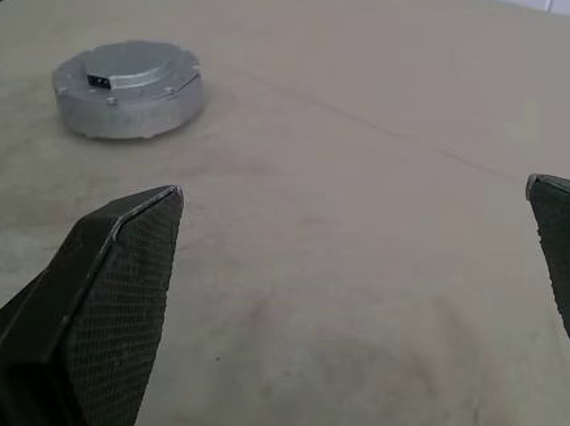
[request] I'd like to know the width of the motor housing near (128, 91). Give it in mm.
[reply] 85
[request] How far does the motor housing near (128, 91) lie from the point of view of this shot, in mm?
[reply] 303
